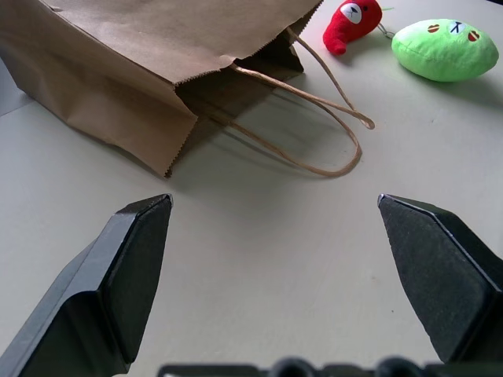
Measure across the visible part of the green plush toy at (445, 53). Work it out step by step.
Physical size ~ 5.9 cm
Endpoints: (445, 20), (445, 81)
Size in the image = 81 - 20 = 61 px
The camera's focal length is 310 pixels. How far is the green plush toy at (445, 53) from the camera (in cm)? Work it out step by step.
Distance = focal length * physical size / size in the image = 310 * 5.9 / 61 = 30.0 cm
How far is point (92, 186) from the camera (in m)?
0.189
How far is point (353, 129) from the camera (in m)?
0.254
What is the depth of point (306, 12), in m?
0.242
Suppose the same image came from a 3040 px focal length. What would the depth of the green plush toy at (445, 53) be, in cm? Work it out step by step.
Distance = focal length * physical size / size in the image = 3040 * 5.9 / 61 = 294.0 cm
